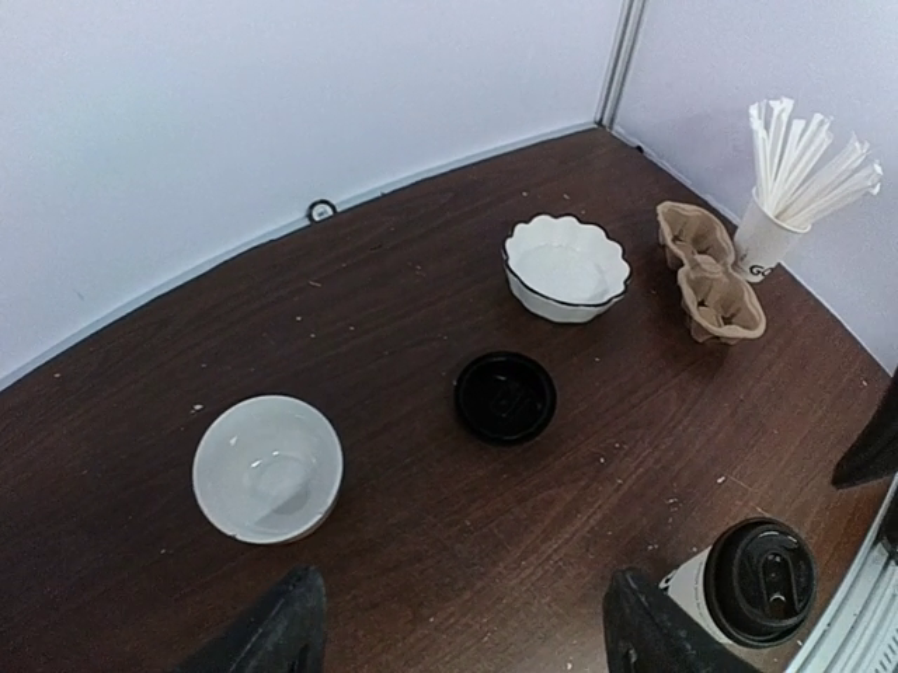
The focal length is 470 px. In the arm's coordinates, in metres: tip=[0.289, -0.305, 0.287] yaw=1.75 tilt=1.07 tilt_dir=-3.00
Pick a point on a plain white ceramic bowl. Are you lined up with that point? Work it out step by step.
Plain white ceramic bowl: at (270, 456)
Going straight down, the gripper lands at: (442, 637)
Gap right in the image ~ -0.146 m
Gap up in the image ~ 0.131 m
Image right, in the arm's axes = (cos(yaw), sin(yaw)) = (cos(1.75), sin(1.75)) = (-0.178, 0.984)
Image up, in the arm's axes = (-sin(yaw), cos(yaw)) = (-0.984, -0.178)
Move = gap right * image right + gap up * image up = -0.146 * (-0.178, 0.984) + 0.131 * (-0.984, -0.178) = (-0.103, -0.167) m
Goal = tip + move = (0.289, -0.305) + (-0.103, -0.167) = (0.186, -0.472) m
Length of the move = sqrt((-0.103)**2 + (-0.167)**2) = 0.196 m
Lined up (within 0.02 m)? 0.196 >= 0.02, so no
